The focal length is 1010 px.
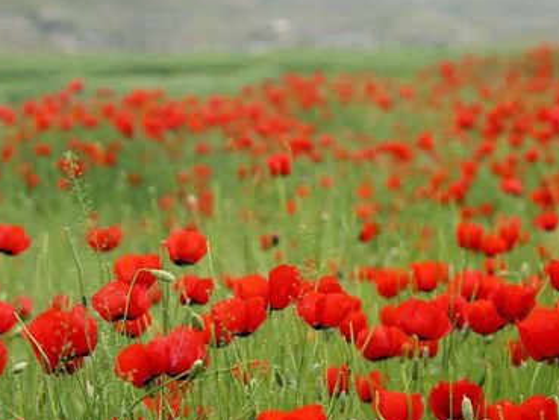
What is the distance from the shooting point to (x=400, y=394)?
4.56 feet

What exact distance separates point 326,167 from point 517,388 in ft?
14.5

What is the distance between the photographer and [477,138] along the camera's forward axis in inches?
293

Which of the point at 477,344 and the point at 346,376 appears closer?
the point at 346,376

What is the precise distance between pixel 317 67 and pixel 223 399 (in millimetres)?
19928

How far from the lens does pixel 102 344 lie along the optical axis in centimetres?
153

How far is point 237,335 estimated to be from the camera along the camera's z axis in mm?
1550

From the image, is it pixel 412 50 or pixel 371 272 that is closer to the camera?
pixel 371 272

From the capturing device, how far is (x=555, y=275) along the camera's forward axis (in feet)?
6.20

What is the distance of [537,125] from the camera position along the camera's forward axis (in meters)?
6.39

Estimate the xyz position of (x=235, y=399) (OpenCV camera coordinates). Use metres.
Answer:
(-0.07, 0.31, 1.68)

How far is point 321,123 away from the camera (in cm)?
907

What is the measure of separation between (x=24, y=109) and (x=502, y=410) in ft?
20.6

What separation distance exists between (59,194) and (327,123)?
3.56 m

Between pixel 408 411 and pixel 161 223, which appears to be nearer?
pixel 408 411

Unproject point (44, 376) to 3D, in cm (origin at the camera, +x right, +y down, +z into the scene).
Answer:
(-37, 26, 157)

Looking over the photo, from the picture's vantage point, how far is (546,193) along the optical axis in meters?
4.26

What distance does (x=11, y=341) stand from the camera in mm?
2787

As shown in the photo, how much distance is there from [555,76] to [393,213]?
27.3 ft

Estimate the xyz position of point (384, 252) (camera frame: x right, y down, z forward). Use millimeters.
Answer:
(405, 164, 3954)

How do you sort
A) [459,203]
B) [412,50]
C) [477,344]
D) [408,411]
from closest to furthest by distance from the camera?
[408,411] < [477,344] < [459,203] < [412,50]

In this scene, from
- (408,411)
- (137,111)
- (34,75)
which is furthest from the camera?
(34,75)

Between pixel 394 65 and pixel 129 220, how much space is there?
48.8 ft
